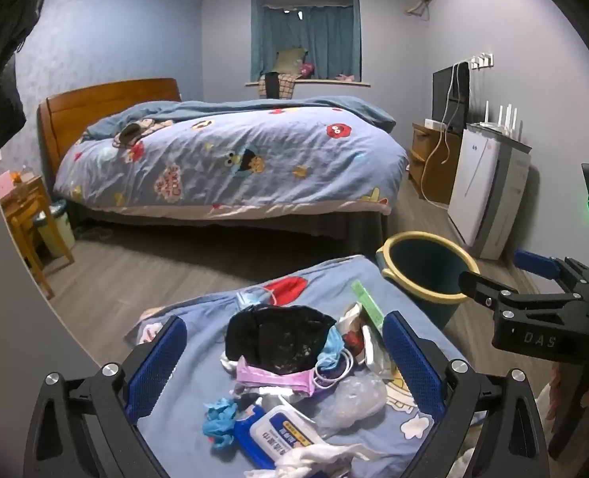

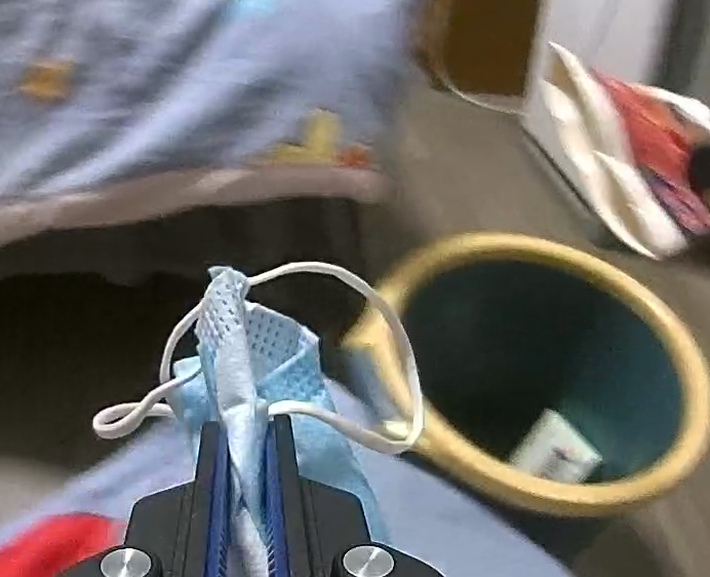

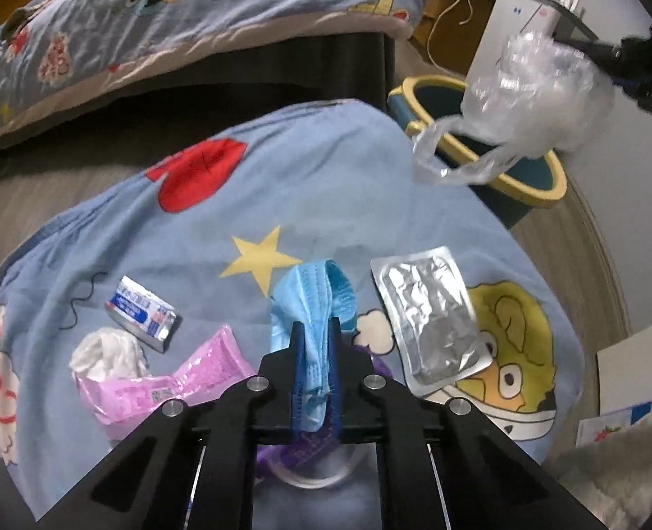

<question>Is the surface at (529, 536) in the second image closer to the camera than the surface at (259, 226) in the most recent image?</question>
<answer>nope</answer>
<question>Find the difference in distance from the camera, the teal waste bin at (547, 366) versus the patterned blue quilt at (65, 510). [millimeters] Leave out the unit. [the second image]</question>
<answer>273</answer>
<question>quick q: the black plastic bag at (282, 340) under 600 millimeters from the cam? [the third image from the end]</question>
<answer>yep</answer>
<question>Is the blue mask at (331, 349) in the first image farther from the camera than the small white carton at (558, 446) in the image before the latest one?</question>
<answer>nope</answer>
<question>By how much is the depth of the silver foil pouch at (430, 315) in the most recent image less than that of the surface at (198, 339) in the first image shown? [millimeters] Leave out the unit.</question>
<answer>189</answer>
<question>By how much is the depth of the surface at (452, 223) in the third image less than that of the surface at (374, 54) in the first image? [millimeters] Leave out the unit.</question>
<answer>2074</answer>
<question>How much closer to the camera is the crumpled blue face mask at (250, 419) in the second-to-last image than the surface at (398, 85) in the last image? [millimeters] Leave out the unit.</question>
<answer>729</answer>
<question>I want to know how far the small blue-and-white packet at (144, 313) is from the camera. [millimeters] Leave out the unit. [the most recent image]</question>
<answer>149</answer>
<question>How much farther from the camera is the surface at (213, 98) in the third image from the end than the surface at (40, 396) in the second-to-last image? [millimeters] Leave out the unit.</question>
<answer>2394</answer>
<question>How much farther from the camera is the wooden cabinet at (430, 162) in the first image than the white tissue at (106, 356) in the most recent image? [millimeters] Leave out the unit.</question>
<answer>1244</answer>
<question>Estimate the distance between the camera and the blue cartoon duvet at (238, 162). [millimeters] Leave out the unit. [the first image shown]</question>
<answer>772</answer>
